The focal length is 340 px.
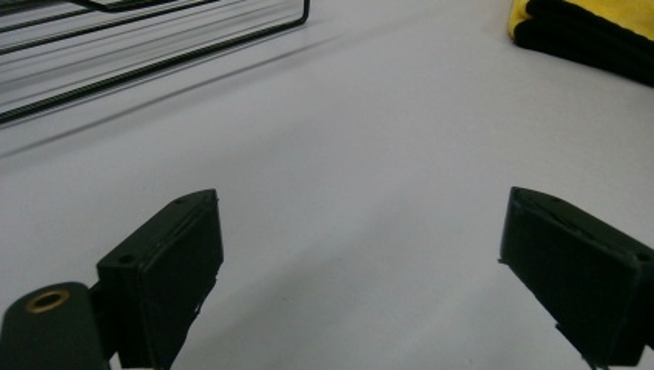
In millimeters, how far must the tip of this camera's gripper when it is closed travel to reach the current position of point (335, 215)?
43

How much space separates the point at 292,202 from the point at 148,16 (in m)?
0.186

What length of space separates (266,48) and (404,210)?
0.146m

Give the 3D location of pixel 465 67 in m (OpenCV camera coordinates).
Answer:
(0.095, -0.082, 0.231)

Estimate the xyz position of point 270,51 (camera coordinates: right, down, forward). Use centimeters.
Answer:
(-3.8, -9.0, 22.4)

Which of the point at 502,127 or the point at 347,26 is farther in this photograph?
the point at 347,26

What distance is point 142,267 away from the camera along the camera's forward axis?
60mm

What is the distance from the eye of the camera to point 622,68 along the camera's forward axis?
0.235 metres

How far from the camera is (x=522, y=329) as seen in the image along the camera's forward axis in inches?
5.20

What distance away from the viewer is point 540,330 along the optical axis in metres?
0.132

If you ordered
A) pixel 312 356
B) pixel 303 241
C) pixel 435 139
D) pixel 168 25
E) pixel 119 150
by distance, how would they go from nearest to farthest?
pixel 312 356
pixel 303 241
pixel 119 150
pixel 435 139
pixel 168 25

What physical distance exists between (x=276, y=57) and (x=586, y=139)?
19.8 cm

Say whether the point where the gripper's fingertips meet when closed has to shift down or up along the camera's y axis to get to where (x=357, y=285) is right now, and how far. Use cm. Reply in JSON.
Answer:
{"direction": "down", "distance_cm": 3.4}

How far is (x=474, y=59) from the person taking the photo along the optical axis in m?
0.237

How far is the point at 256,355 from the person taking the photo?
0.394ft

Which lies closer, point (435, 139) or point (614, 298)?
point (614, 298)

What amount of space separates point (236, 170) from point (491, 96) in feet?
0.543

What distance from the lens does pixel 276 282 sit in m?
0.136

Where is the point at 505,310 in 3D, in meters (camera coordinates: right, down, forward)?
(0.073, 0.051, 0.136)

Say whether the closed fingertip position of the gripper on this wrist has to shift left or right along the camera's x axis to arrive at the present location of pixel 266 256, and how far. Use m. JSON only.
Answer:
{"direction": "left", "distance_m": 0.036}

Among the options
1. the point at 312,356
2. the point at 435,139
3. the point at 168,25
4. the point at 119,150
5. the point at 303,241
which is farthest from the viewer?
the point at 168,25

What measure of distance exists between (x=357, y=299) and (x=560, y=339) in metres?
0.081

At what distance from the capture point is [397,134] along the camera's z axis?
18.8cm

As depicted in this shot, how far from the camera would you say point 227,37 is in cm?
23.0

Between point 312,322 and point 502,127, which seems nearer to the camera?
point 312,322

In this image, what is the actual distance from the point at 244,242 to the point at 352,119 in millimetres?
94

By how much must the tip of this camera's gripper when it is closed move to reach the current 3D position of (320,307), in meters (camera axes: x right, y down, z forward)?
(-0.013, 0.041, 0.018)
